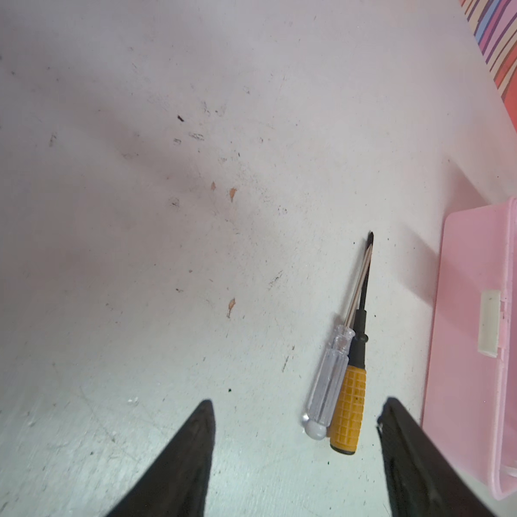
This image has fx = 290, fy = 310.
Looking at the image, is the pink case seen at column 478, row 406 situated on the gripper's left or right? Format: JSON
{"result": "right"}

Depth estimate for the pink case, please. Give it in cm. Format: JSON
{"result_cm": 26.4}

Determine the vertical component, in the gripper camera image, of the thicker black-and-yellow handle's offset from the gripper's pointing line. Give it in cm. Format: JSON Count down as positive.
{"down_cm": 10.7}

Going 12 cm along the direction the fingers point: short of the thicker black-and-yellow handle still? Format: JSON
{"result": false}

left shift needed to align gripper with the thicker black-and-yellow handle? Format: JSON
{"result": false}

